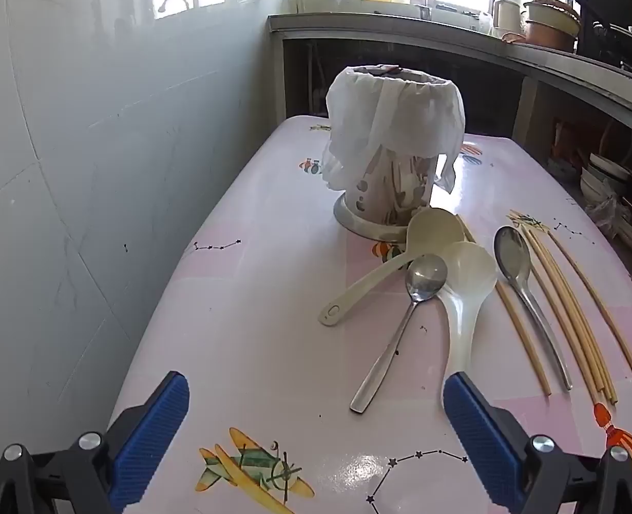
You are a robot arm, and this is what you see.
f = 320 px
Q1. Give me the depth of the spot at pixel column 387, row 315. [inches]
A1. ~9.8 in.

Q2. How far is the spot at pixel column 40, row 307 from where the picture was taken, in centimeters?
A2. ~31.7 cm.

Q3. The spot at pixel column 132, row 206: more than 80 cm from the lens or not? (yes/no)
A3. No.

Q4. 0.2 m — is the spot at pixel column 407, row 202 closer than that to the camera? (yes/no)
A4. No.

